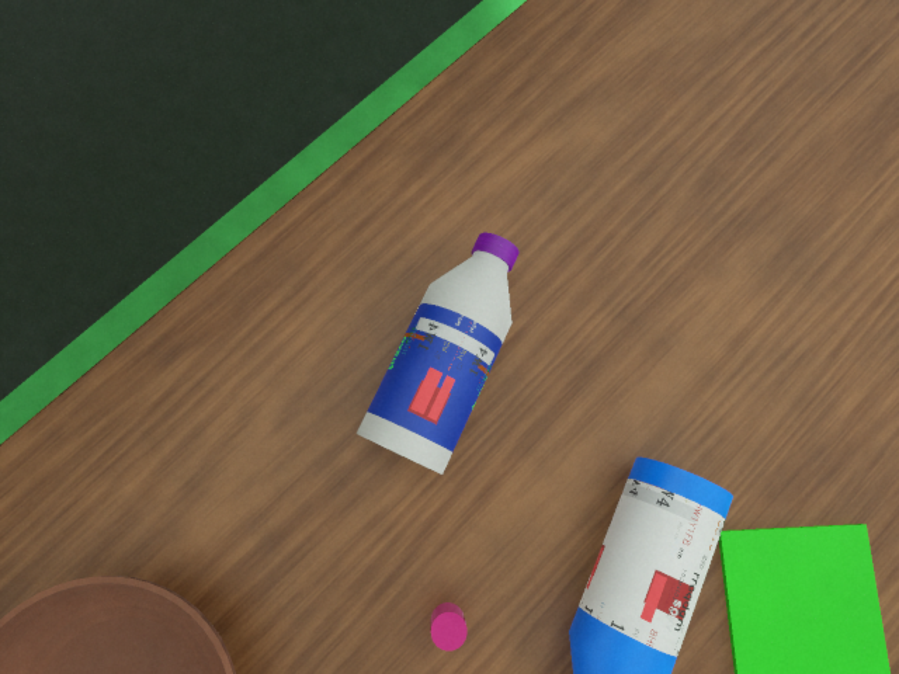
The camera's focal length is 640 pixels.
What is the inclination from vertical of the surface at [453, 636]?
about 90 degrees

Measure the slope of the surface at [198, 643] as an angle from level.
about 38 degrees

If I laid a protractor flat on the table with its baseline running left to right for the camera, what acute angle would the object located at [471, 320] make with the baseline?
about 65 degrees

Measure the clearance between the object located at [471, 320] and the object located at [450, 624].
about 0.082 m

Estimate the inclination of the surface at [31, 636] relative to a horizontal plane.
about 46 degrees

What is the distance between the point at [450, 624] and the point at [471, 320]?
about 0.186 m

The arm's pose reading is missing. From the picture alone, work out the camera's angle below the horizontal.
about 79 degrees

